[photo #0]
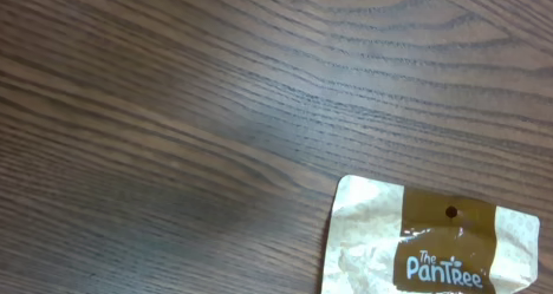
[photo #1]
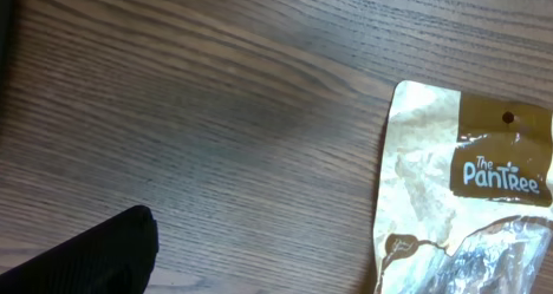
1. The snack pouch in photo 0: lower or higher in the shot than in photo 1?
lower
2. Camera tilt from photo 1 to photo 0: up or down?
up
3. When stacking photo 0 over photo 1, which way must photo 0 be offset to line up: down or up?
up
